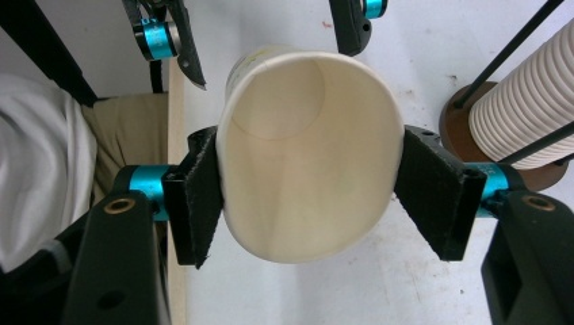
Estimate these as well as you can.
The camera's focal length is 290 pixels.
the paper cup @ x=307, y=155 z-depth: 152mm
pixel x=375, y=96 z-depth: 99mm
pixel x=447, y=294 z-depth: 212mm
